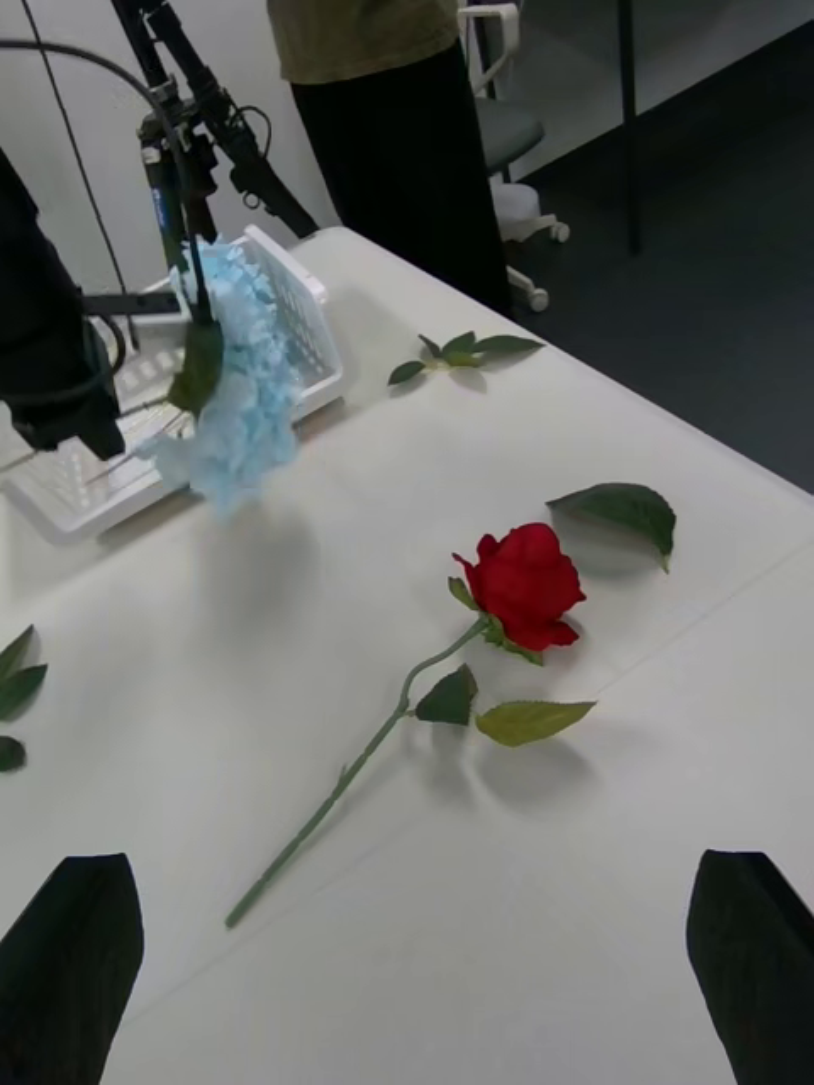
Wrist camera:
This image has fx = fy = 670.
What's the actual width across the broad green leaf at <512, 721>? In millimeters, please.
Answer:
I'd put it at 21 mm.
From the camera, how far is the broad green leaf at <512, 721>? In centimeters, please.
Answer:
About 38.3 cm.
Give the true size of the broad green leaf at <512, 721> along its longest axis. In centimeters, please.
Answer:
Best guess, 5.6 cm.
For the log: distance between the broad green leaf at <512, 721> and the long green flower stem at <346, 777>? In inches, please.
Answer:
~4.9 in
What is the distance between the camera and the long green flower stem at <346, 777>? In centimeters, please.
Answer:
Somewhere near 43.8 cm.
